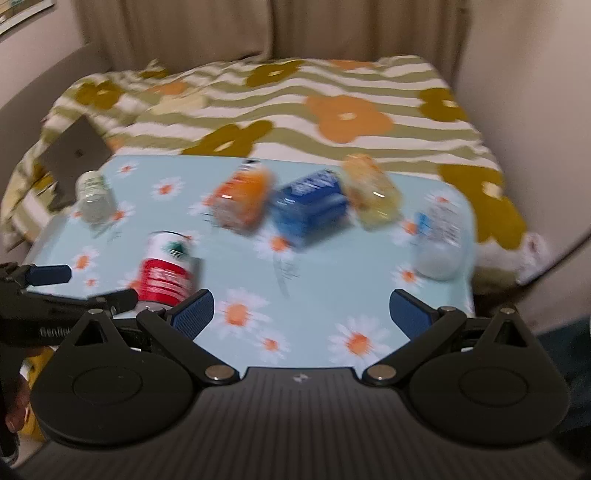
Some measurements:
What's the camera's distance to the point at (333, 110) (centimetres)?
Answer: The point at (333, 110) sits about 83.2 centimetres away.
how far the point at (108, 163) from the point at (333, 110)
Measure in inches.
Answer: Looks like 26.6 inches.
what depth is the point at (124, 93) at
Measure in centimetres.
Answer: I'd say 93.3 centimetres.
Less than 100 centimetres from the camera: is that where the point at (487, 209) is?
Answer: yes
